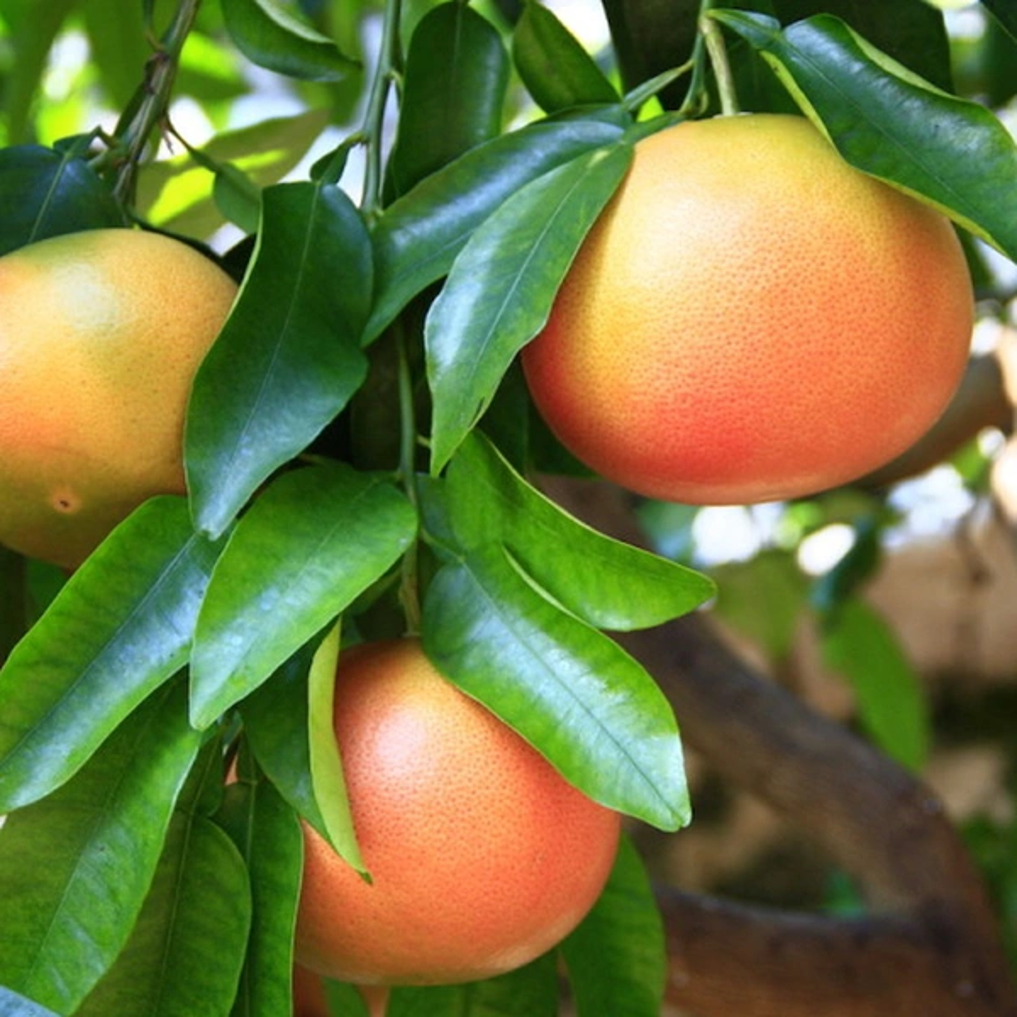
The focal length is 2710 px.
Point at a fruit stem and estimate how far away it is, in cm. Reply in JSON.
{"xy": [409, 480], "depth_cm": 75.1}
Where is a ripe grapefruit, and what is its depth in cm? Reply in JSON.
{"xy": [753, 319], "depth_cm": 70.2}
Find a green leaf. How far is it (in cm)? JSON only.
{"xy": [280, 350], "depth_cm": 73.7}
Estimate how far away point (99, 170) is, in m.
0.838
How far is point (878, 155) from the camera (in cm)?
70.3
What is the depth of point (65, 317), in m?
0.740
